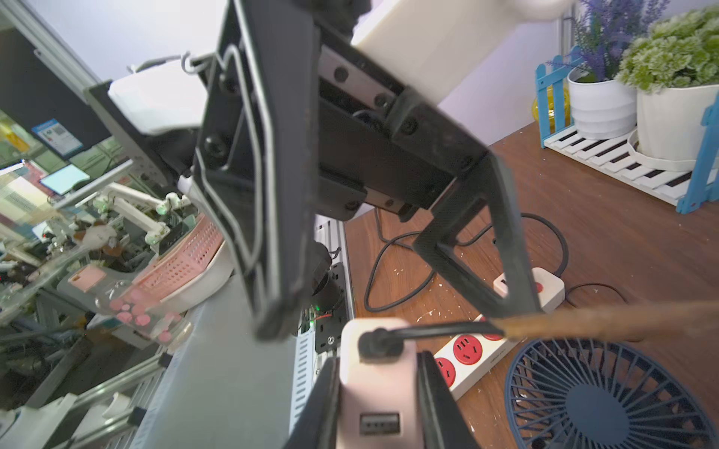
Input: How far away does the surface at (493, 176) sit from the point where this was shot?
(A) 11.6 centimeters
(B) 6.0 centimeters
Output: A
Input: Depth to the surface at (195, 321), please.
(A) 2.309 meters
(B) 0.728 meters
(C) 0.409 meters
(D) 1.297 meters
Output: B
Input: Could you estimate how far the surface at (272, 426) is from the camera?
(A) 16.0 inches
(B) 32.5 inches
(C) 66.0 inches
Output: A
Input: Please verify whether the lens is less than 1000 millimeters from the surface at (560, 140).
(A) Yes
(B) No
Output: A
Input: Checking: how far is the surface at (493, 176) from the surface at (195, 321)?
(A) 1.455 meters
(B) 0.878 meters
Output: B
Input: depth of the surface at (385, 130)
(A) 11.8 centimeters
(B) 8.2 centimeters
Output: A
